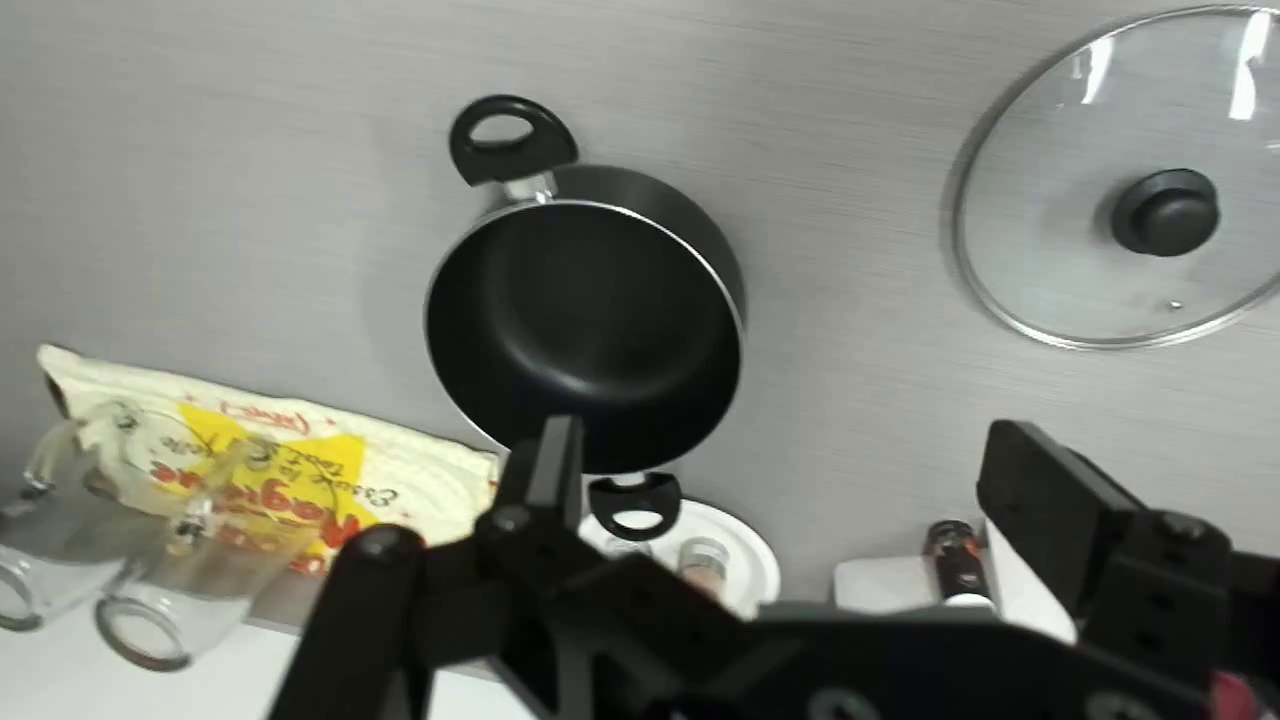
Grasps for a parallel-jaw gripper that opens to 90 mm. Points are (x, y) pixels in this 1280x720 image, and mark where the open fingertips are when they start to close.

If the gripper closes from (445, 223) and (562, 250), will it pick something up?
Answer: No

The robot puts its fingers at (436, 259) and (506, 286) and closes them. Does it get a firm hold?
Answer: Yes

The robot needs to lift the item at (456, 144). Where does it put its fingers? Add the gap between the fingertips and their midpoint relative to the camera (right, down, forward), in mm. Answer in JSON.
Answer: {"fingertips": [[658, 327], [754, 371]], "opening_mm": 85, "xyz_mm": [50, -10, 582]}

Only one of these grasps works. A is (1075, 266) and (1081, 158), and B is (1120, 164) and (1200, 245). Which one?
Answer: B

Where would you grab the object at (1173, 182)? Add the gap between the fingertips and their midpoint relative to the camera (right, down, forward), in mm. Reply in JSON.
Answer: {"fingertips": [[1126, 257], [1188, 152]], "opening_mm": 78, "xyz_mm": [352, -107, 504]}

